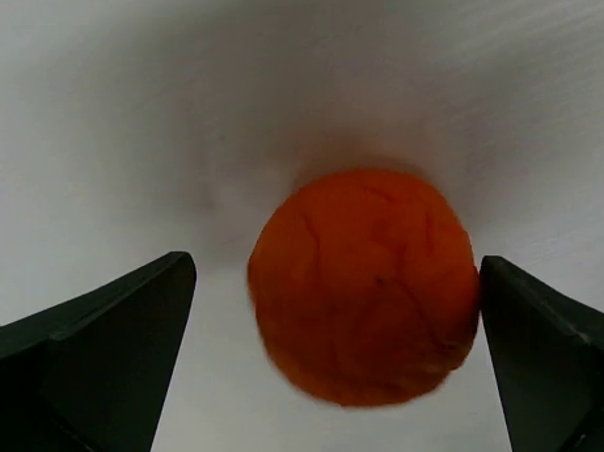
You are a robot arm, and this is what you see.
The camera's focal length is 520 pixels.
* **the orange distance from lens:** 12 cm
